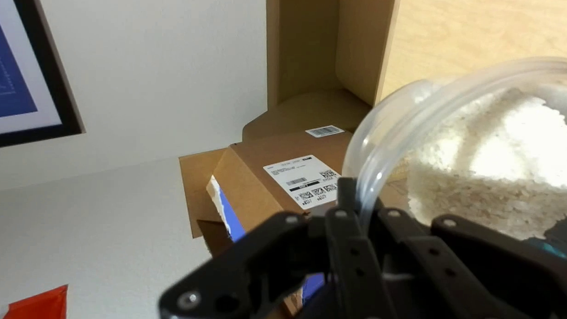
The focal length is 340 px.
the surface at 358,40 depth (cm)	111
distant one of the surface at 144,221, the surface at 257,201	surface at 144,221
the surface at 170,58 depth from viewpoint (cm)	117
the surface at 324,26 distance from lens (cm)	123
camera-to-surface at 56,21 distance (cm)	98
